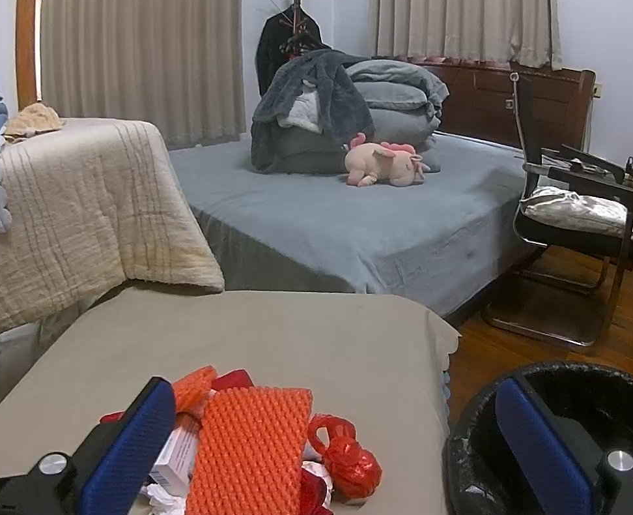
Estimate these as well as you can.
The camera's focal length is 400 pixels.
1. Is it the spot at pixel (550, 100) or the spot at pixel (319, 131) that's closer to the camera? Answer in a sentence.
The spot at pixel (319, 131) is in front.
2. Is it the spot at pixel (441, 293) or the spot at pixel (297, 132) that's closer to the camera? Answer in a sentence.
The spot at pixel (441, 293) is in front.
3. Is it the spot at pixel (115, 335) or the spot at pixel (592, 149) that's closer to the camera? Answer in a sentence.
The spot at pixel (115, 335) is in front.
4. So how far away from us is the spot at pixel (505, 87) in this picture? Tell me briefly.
Estimated at 225 cm.
